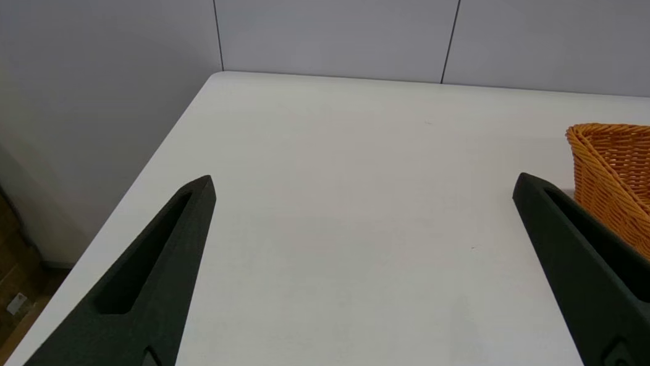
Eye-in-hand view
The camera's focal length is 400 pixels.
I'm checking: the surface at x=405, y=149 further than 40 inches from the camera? nope
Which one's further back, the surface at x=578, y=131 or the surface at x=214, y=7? the surface at x=214, y=7
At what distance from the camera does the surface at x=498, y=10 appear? approx. 24.8 inches
